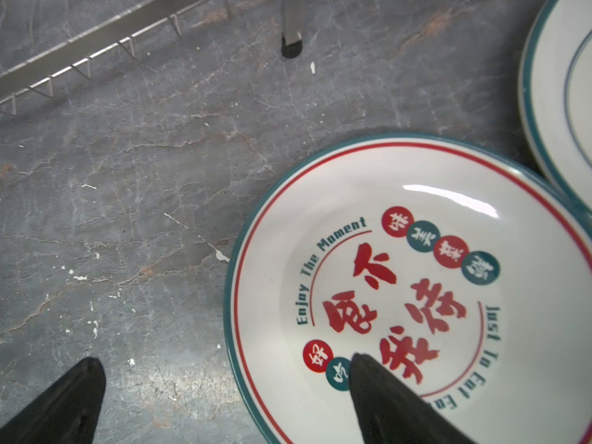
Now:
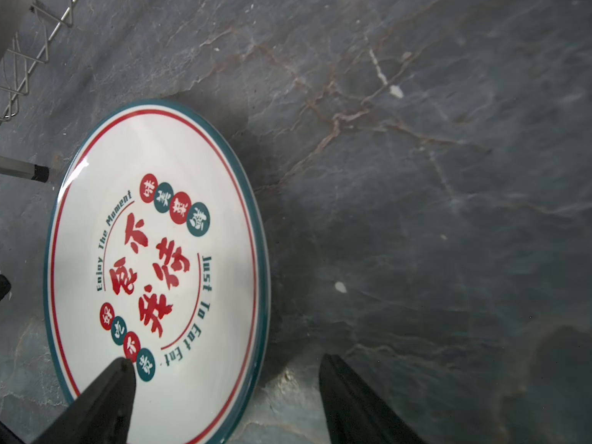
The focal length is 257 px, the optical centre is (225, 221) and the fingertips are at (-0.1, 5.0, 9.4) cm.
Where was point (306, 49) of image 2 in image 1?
[272, 148]
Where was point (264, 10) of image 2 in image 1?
[245, 110]
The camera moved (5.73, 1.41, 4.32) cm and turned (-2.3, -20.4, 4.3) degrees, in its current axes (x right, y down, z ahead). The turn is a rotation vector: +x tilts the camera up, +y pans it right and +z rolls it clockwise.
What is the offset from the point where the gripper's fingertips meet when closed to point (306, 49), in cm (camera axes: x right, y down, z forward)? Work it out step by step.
Match in image 1: (272, 148)
Lens distortion: small
Corrected for the turn = (272, 148) rotated by (2.3, 20.4, -4.3) degrees = (372, 118)
Shift in y = 118 - 49 = 69 px
Pixels from centre = 118 - 221 = -103 px
Depth = (focal length * move down - pixels from centre * move ahead) / shift = (257 * 1.41 - (-103) * 4.32) / 69 = (362.37 - (-444.96)) / 69 = 807.33 / 69 = 11.7 cm
Right of the camera ~ 3.7 cm
Down from the camera ~ -7.4 cm
From the fingertips = (right, down, depth) - fingertips = (3.7, -7.4, 11.7) - (-0.1, 5.0, 9.4) = (3.8, -12.4, 2.3) cm
Between the fingers? no
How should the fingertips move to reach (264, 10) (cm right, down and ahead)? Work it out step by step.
Match in image 1: (245, 110)
Lens distortion: small
Corrected for the turn = (245, 110) rotated by (2.3, 20.4, -4.3) degrees = (335, 81)
Shift in x = 335 - 264 = 71 px
Pixels from centre = 335 - 225 = 110 px
Depth = (focal length * move right - pixels from centre * move ahead) / shift = (257 * 5.73 - 110 * 4.32) / 71 = (1472.61 - 475.2) / 71 = 997.41 / 71 = 14.0 cm
Right of the camera ~ 2.1 cm
Down from the camera ~ -10.8 cm
From the fingertips = (right, down, depth) - fingertips = (2.1, -10.8, 14.0) - (-0.1, 5.0, 9.4) = (2.2, -15.8, 4.6) cm
Between the fingers? no
